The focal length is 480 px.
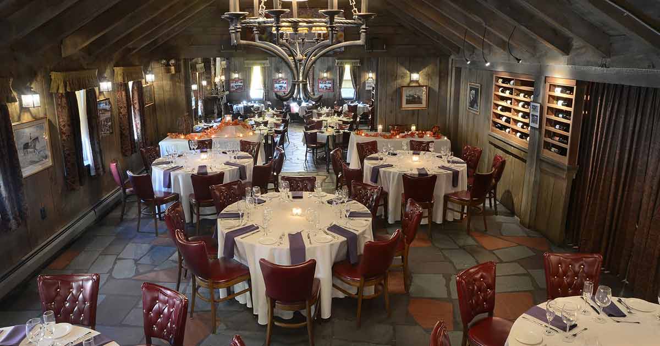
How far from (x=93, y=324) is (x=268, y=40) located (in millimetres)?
8872

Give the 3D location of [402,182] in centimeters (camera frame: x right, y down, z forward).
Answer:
(115, 14, 764)

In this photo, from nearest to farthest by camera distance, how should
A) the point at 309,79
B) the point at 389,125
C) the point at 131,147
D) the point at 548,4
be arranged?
1. the point at 309,79
2. the point at 548,4
3. the point at 131,147
4. the point at 389,125

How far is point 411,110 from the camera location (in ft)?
41.0

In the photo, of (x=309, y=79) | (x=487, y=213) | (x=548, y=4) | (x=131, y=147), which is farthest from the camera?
(x=131, y=147)

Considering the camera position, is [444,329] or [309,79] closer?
[444,329]

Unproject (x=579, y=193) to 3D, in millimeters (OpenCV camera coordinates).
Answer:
(3507, 282, 6742)

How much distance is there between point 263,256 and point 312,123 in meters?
9.31

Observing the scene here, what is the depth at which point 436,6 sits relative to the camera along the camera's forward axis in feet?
26.1

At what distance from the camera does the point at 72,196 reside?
24.9ft

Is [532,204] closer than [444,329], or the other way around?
[444,329]

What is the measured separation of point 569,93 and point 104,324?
21.5ft

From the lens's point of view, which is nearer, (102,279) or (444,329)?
(444,329)

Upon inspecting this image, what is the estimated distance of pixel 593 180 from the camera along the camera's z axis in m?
6.42

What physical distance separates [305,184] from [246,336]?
2543 millimetres

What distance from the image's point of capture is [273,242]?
478 centimetres

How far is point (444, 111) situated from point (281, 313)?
28.8 feet

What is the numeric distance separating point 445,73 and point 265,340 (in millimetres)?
9301

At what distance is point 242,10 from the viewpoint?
11.5 metres

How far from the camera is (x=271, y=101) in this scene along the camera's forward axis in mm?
21172

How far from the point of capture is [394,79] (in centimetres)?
1227

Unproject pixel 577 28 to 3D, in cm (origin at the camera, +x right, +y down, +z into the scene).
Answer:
(283, -165, 548)

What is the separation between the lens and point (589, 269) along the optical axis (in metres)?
4.18
